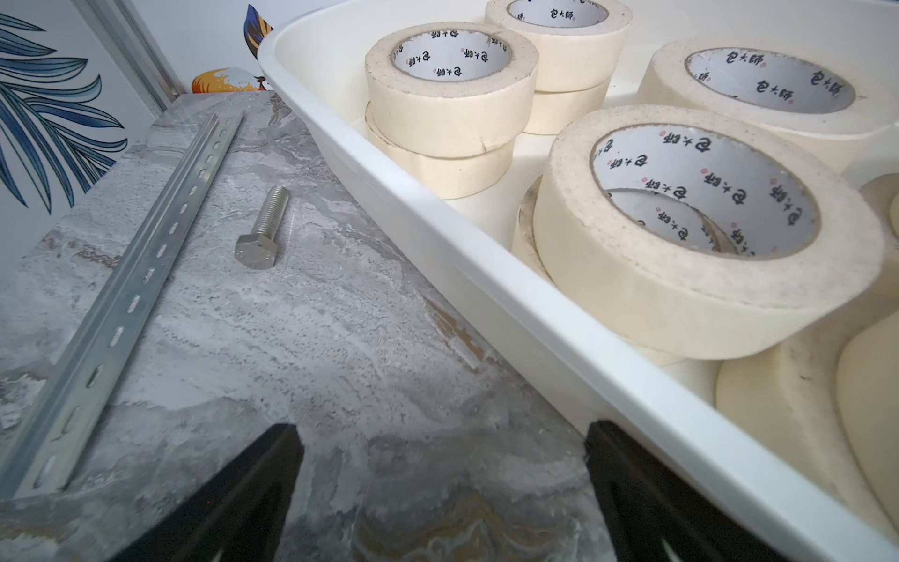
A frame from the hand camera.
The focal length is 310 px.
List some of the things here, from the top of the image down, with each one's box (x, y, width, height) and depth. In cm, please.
masking tape roll: [485, 0, 148, 92], 21.0 cm
masking tape roll: [365, 22, 173, 136], 17.5 cm
masking tape roll: [365, 104, 150, 95], 21.1 cm
masking tape roll: [533, 105, 351, 254], 10.1 cm
metal DIN rail: [0, 112, 243, 386], 18.2 cm
silver hex bolt: [235, 186, 54, 83], 19.1 cm
masking tape roll: [605, 188, 115, 64], 15.6 cm

